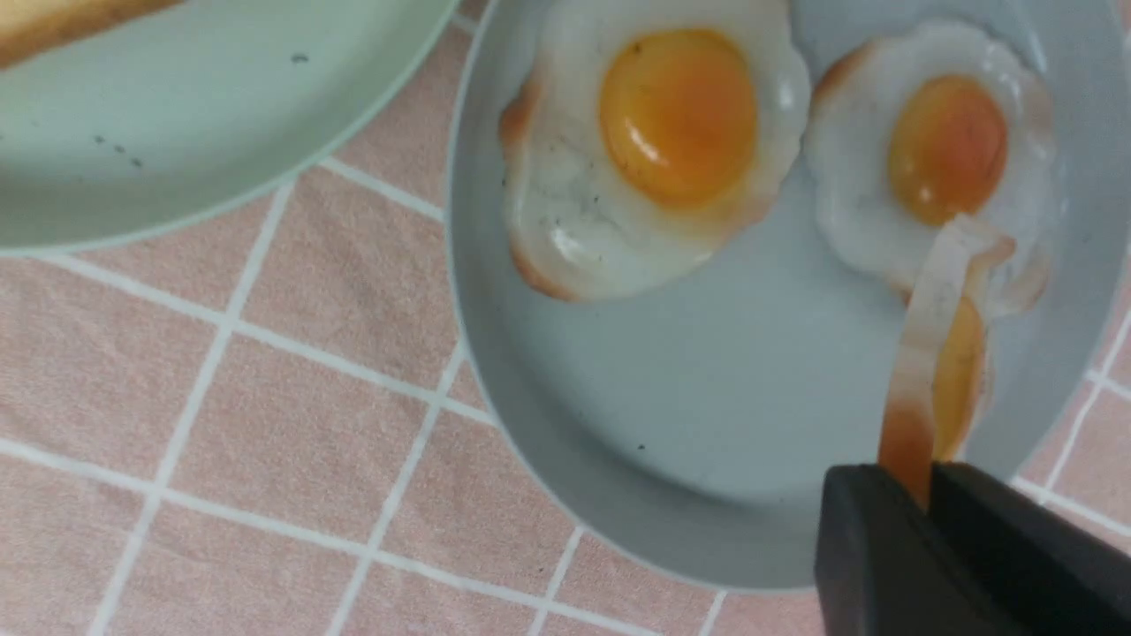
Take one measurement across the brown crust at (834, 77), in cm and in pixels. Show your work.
True span: about 2.2 cm
Endpoints: (811, 103), (870, 41)
Apparent span = sqrt((870 - 811)^2 + (103 - 41)^2) = 86 px
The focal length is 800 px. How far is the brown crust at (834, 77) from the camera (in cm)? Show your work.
Depth = focal length * true span / apparent span = 800 * 2.2 / 86 = 20.5 cm
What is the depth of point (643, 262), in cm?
19.4
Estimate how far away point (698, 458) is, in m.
0.211
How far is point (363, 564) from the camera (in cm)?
19.1
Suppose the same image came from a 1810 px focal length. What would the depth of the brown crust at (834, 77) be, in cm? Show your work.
Depth = focal length * true span / apparent span = 1810 * 2.2 / 86 = 46.3 cm
